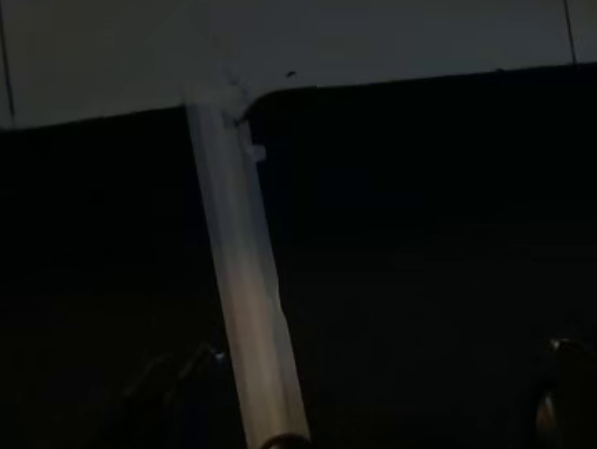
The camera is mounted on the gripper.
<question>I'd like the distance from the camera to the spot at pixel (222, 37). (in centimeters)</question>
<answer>67.2 cm</answer>
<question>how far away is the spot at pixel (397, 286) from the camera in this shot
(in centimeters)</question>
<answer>64.3 cm</answer>
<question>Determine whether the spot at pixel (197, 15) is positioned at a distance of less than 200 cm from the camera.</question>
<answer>Yes</answer>
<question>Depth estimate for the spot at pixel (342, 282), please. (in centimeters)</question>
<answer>64.0 cm</answer>
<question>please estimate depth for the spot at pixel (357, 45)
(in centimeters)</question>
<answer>68.0 cm</answer>
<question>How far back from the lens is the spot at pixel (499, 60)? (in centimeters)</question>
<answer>69.5 cm</answer>
